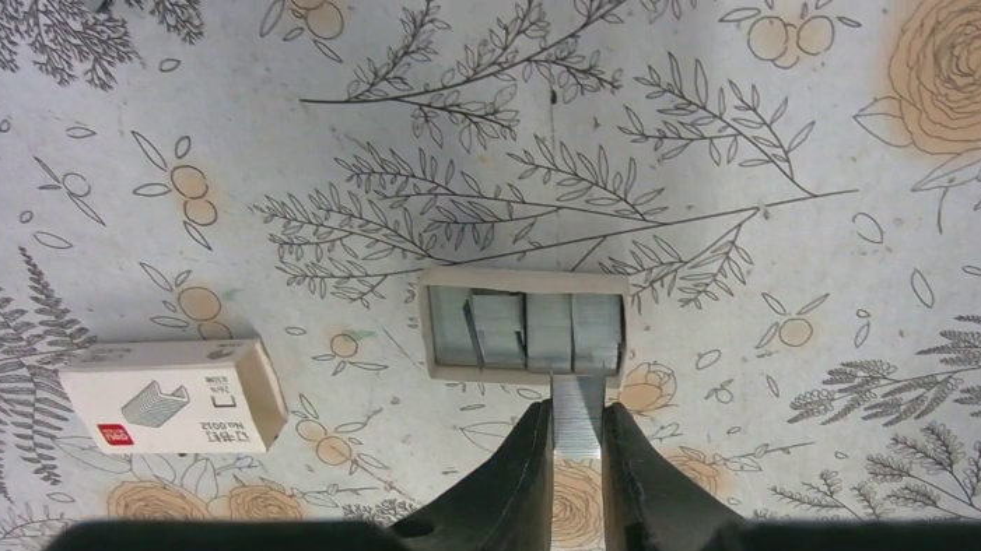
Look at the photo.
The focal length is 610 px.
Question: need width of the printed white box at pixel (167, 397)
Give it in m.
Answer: Approximately 0.034 metres

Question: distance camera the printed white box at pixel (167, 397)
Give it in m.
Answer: Approximately 0.173 metres

